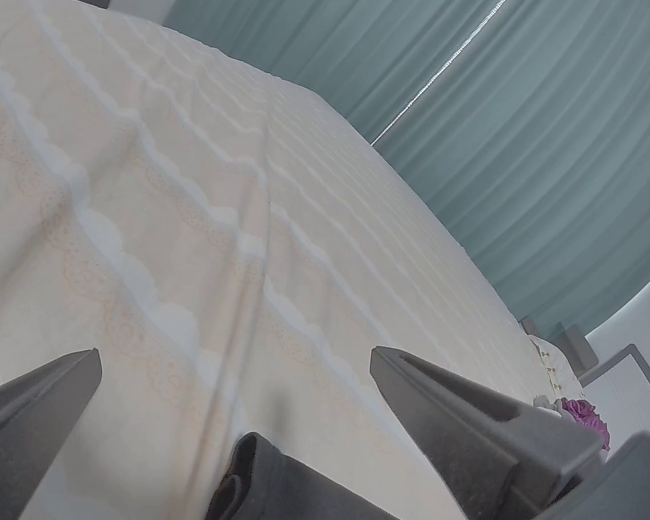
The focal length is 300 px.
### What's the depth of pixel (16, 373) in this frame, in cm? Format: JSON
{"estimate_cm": 5.9}

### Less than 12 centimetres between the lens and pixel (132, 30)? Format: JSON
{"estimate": false}

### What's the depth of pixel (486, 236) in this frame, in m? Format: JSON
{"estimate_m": 1.494}

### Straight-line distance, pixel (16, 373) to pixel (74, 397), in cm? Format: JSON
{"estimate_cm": 2.5}

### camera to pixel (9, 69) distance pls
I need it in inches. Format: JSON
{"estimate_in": 3.7}

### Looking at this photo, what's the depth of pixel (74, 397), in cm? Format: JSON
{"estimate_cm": 6.3}

